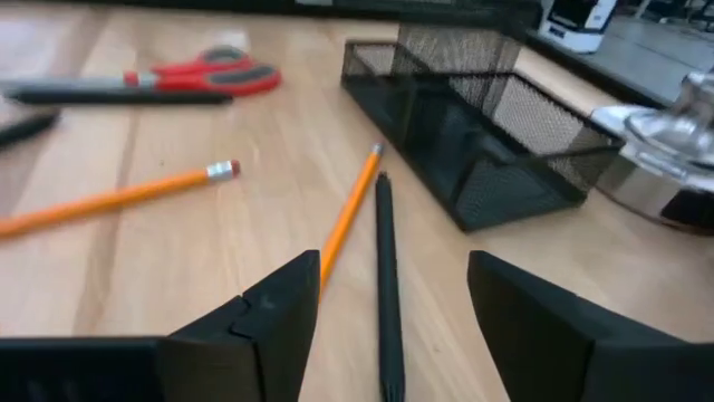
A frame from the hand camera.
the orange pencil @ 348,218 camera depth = 20.3 cm
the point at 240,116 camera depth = 27.3 cm
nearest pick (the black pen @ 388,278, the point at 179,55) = The black pen @ 388,278
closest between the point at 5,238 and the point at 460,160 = The point at 5,238
